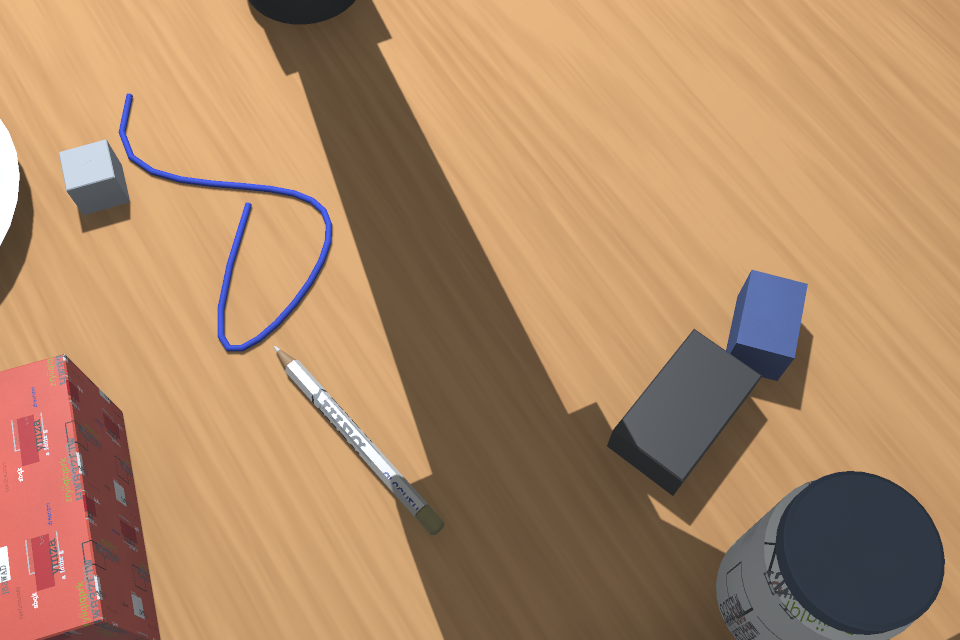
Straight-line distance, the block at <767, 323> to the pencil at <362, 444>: 21.1 cm.
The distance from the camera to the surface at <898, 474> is 49.0 cm.
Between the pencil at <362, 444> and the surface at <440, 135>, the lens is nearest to the pencil at <362, 444>.
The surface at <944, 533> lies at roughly 47.7 cm from the camera.
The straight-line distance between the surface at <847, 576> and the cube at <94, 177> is 42.3 cm.
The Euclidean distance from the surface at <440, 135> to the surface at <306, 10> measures 11.6 cm.
